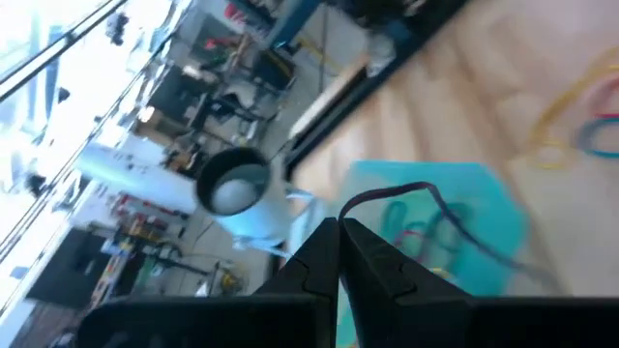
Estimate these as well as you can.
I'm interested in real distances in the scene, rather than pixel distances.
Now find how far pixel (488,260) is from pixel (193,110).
about 4.37 m

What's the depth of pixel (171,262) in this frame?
about 3.22 m

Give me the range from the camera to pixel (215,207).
about 0.42 m

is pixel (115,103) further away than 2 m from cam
yes

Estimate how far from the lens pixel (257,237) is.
about 0.46 m

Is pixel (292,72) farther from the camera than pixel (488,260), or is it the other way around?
pixel (292,72)

